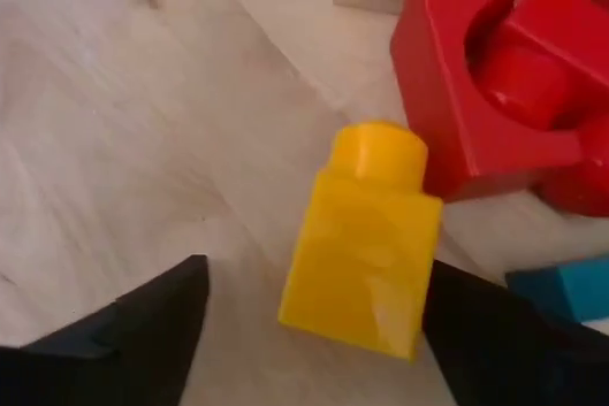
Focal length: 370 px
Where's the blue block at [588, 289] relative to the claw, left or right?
right
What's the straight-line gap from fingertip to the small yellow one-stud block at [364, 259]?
0.028 metres
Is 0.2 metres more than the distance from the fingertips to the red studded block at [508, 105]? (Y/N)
Y
